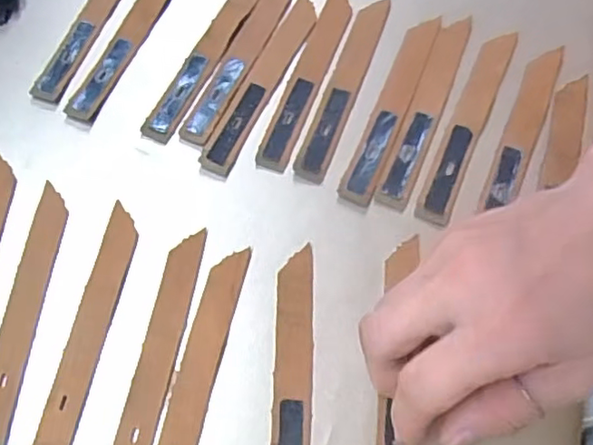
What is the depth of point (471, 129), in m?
0.322
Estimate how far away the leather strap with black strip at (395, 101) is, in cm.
32.9
